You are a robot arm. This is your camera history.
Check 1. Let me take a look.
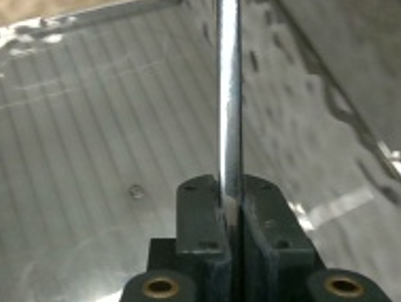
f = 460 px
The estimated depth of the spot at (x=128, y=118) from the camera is 24.7 centimeters.
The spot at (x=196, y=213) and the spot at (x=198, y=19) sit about 21.1 centimeters from each other.
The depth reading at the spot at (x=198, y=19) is 28.5 centimeters.
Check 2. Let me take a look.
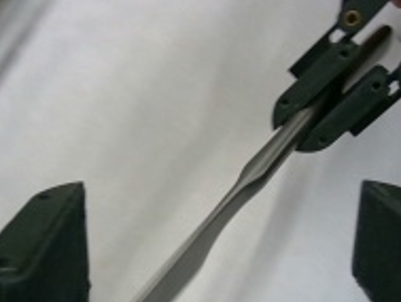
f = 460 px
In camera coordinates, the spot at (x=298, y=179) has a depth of 22.7 centimeters.
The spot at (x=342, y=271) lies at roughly 21.0 centimeters from the camera.
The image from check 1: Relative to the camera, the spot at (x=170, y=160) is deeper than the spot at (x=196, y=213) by 14.2 centimeters.
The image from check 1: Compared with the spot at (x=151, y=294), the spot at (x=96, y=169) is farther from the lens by 15.9 centimeters.
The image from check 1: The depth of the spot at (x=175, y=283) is 7.2 centimeters.
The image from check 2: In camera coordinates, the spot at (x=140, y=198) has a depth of 21.8 centimeters.
